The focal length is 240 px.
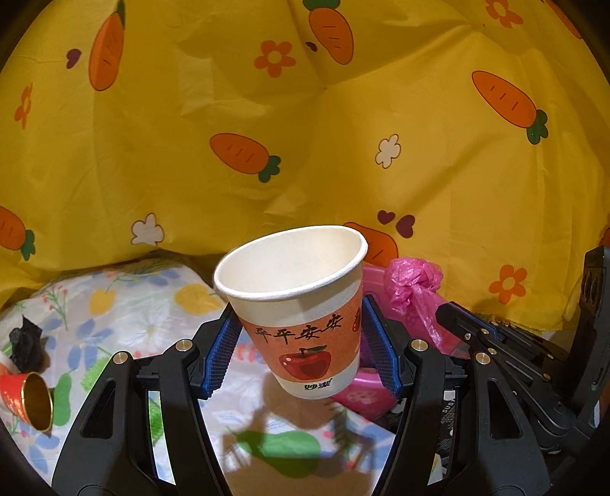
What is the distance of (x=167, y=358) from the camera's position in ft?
0.209

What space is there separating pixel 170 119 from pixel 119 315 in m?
0.351

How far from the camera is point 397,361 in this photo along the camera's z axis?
0.222 ft

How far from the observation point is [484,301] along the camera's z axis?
342mm

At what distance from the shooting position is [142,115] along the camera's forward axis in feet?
0.881

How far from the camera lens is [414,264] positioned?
0.610 feet

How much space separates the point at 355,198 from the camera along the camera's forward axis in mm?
471

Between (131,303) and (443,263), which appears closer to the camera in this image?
(131,303)

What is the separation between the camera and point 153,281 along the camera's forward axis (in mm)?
340

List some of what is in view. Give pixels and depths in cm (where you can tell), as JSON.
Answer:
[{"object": "red can", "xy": [27, 397]}, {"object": "yellow carrot-print cloth", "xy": [305, 134], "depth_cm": 49.5}, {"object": "bag", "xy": [414, 286], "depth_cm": 17.7}, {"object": "flowered sheet", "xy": [126, 305], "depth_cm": 28.2}, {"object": "black scrap", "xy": [27, 343]}]

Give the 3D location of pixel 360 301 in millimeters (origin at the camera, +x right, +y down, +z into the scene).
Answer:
(26, 25, 97)

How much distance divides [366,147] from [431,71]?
21.9cm

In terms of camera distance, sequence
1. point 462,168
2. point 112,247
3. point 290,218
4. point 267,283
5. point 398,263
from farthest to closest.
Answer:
point 290,218 > point 462,168 > point 112,247 > point 398,263 > point 267,283

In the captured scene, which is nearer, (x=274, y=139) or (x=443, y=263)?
(x=443, y=263)

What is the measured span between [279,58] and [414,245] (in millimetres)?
467

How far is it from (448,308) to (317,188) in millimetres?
443

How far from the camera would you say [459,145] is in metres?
0.311

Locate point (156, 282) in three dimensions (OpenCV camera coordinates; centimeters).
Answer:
(-25.1, 6.8, 34.0)
